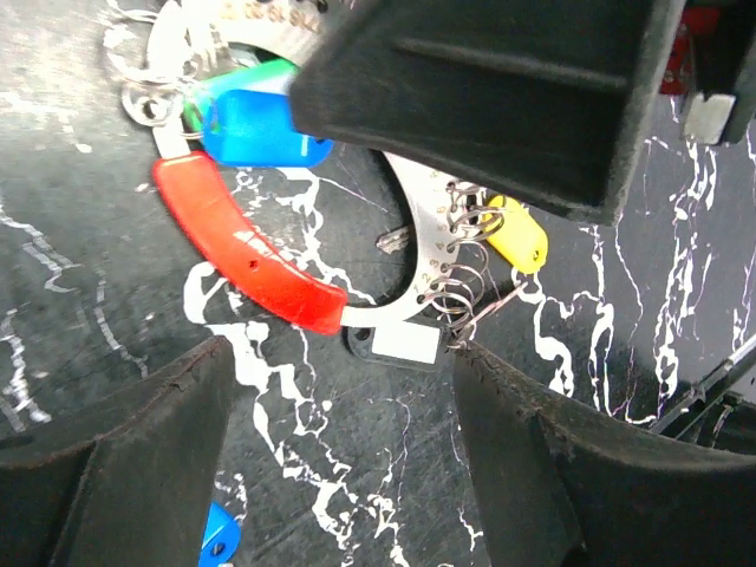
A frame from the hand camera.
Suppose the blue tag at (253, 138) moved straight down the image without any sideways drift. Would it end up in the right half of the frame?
no
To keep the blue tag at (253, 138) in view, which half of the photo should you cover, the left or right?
right
